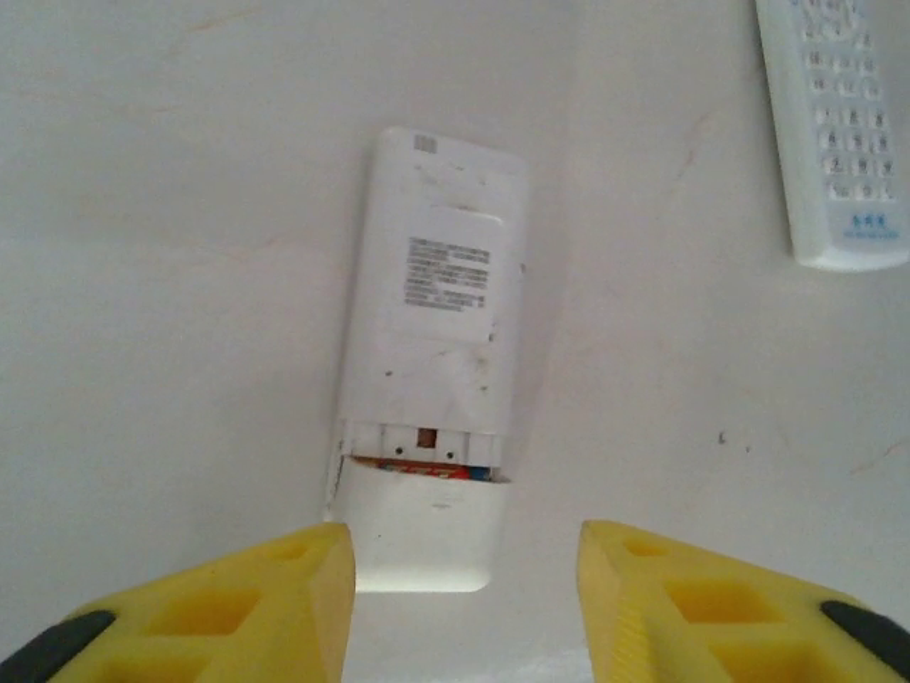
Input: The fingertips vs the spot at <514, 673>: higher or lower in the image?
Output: The fingertips are higher in the image.
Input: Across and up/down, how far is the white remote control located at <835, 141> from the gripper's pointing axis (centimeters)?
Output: It's 14.8 centimeters to the right and 4.8 centimeters up.
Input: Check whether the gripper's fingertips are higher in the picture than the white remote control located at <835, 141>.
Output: No.
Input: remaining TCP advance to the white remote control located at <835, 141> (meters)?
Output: The white remote control located at <835, 141>: 0.165 meters.
